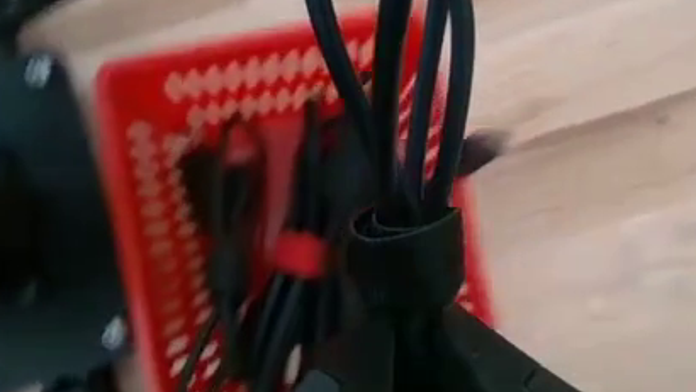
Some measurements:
Suppose you stand behind the camera facing the same way. Which shoulder, left or right, is the red basket located at (x=172, y=92) farther from? Right.
To tow the red basket located at (x=172, y=92) further from the centre of the photo, which side of it should the rope be tied to, right or left? Left.
